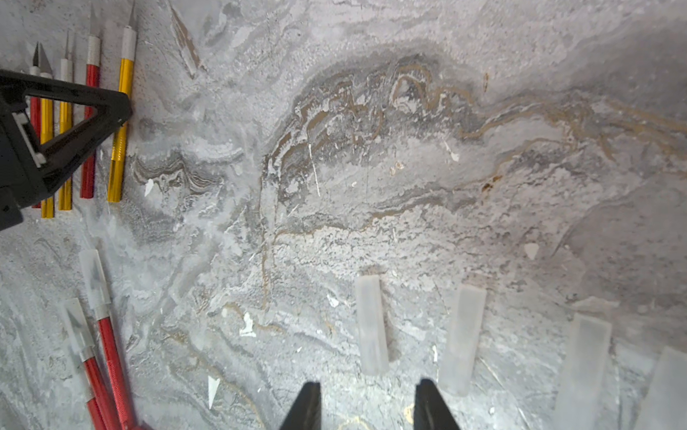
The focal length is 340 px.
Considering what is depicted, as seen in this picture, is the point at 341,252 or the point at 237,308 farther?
the point at 237,308

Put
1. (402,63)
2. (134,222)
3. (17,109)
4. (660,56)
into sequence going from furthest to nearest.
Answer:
(134,222) → (17,109) → (402,63) → (660,56)

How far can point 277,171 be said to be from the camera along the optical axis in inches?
7.74

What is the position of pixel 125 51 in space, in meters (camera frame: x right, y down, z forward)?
(-0.153, -0.109, 0.254)

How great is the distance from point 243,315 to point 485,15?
19.3cm

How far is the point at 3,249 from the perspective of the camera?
0.367 metres

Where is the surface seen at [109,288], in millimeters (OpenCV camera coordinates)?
(-177, 52, 281)

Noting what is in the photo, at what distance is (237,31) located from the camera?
0.210 m

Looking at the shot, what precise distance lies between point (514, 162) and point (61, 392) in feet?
1.294

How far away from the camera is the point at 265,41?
0.199 m

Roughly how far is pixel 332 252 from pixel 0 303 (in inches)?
15.38

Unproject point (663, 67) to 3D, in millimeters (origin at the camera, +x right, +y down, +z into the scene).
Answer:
(113, -48, 111)

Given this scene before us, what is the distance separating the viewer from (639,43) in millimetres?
114

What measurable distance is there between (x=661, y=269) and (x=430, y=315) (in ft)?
0.287

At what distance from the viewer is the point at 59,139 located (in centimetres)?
21.0

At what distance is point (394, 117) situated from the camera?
16.2cm

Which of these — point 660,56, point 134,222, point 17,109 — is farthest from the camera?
point 134,222

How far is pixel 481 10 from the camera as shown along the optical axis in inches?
5.53

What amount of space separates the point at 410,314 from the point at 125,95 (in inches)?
8.93

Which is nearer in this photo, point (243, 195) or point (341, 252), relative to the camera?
point (341, 252)

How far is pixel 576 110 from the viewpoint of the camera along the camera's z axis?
0.124 m

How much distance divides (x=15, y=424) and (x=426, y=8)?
1.610 feet

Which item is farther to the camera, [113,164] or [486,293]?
[113,164]
